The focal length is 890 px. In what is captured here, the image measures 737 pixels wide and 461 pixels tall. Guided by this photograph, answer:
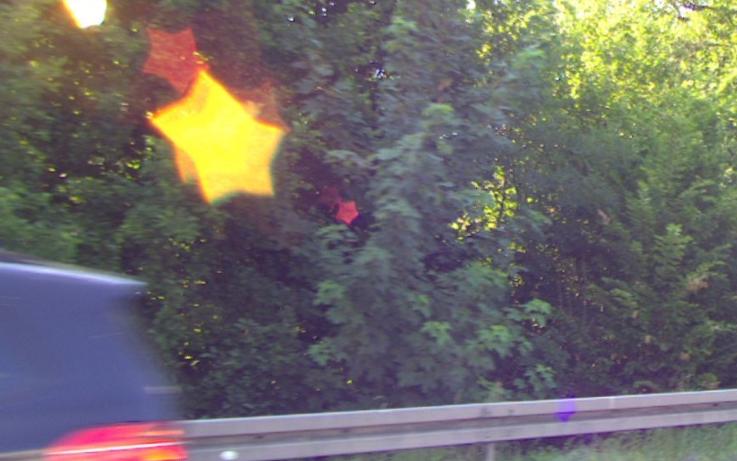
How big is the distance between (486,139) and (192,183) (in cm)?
286

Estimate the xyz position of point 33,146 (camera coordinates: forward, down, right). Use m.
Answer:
(9.38, -0.79, -3.34)

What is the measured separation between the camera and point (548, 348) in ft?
34.9

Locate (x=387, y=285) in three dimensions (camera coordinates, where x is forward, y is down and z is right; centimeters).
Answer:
(831, 51, 19)

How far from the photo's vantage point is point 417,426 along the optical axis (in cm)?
672

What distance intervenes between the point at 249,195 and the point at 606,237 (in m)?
4.64

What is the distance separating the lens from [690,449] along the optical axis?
7.79 meters

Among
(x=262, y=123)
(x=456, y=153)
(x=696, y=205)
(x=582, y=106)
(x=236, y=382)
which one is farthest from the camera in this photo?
(x=582, y=106)

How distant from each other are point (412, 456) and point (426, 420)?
280 mm

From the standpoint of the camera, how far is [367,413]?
131 inches

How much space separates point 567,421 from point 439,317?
1493mm

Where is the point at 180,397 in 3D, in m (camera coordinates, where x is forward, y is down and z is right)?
(2.98, 0.53, -0.62)

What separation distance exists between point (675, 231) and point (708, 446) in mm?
2460

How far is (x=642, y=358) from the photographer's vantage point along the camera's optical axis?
10.6m

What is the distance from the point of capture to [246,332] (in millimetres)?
3044

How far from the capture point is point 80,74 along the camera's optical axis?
10.4 metres

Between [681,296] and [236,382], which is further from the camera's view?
[681,296]

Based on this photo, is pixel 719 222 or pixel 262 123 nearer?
pixel 262 123

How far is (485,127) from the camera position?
824cm

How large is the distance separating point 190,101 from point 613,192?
535cm

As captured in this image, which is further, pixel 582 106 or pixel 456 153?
pixel 582 106

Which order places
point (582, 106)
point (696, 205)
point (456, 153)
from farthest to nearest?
point (582, 106) > point (696, 205) > point (456, 153)

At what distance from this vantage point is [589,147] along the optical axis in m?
11.0
